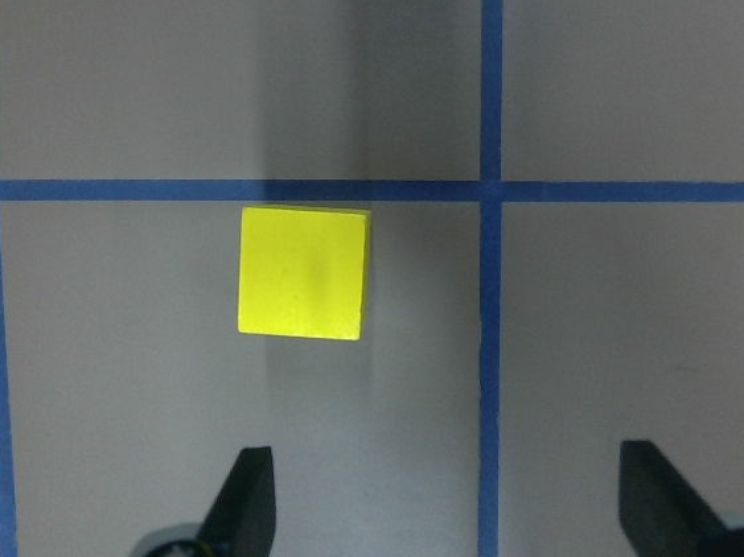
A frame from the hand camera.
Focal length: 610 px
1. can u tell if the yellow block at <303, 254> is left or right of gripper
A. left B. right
A. left
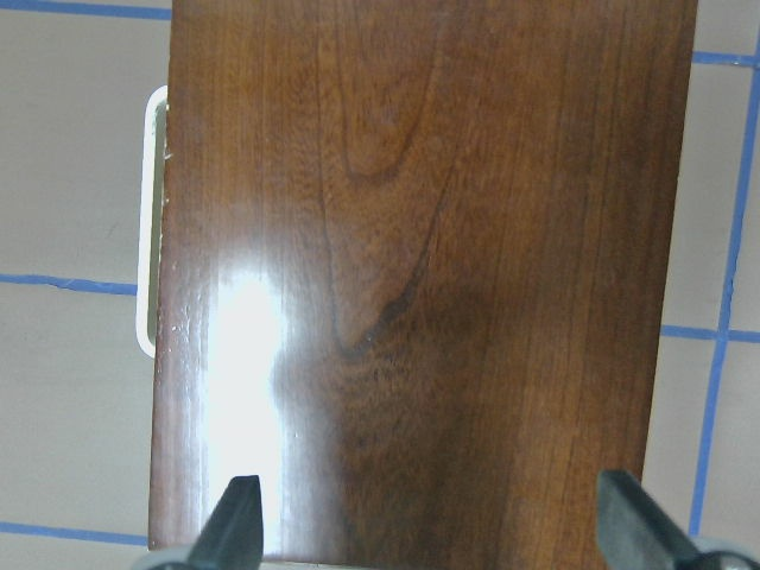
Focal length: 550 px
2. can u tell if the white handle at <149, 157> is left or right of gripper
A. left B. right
A. left
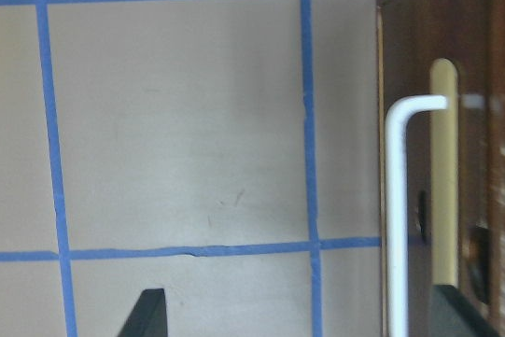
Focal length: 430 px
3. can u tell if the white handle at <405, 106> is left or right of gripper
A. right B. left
A. right
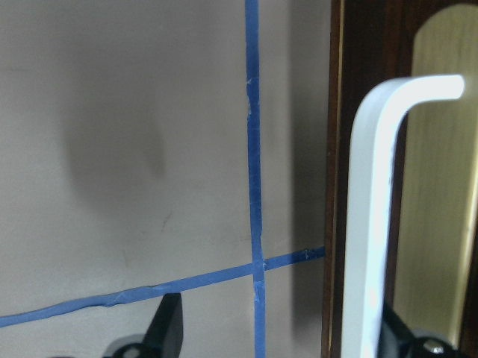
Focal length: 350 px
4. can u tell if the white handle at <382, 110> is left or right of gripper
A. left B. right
B. right
